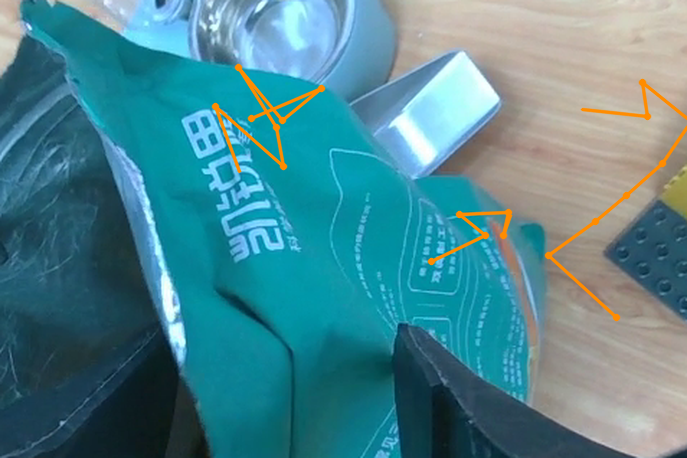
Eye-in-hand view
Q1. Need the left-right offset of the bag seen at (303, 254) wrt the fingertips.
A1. right 0.6 centimeters

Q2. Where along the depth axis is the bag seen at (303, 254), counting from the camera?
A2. 12.8 centimeters

